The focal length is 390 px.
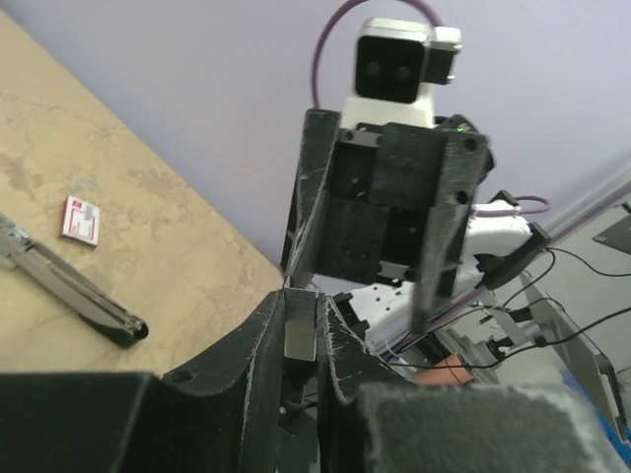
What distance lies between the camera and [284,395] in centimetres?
53.6

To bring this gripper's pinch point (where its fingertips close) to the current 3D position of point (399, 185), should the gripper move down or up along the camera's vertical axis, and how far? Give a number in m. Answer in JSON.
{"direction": "up", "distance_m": 0.057}

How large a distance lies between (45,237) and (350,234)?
0.37 m

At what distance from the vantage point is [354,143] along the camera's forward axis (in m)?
0.24

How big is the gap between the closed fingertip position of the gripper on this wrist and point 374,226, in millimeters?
103

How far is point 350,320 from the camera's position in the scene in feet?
1.69

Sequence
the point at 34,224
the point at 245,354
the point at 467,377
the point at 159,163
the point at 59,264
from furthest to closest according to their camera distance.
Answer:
the point at 467,377 → the point at 159,163 → the point at 34,224 → the point at 59,264 → the point at 245,354

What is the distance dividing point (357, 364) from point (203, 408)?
0.04 m

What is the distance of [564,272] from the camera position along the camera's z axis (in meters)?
1.00

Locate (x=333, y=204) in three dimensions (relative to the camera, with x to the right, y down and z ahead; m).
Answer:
(0.007, -0.022, 0.241)

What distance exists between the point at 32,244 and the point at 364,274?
335 mm

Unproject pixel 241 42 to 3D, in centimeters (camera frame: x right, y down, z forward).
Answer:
(-14.4, -35.1, 68.1)

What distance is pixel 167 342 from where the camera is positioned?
45.7 cm

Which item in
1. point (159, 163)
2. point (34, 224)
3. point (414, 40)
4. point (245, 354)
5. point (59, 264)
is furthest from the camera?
point (159, 163)

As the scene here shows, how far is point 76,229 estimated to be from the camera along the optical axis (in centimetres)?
44.7

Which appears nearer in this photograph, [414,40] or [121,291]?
[414,40]

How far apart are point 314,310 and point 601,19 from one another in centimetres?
78.2

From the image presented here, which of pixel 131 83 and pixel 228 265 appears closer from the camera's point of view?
pixel 228 265

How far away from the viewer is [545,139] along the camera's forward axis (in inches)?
28.03

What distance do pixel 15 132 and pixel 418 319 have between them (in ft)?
1.85

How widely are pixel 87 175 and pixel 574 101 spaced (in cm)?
81.5

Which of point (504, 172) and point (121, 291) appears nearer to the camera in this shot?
point (121, 291)

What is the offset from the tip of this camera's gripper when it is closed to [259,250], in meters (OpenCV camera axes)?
(-0.125, -0.001, 0.678)

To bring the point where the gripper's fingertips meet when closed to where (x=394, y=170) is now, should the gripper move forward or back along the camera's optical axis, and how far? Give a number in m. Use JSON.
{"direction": "forward", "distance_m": 0.085}

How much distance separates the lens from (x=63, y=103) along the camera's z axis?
23.72 inches

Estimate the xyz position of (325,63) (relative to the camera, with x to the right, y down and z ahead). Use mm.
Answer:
(7, -315, 684)

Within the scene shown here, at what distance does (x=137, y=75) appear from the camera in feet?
2.33
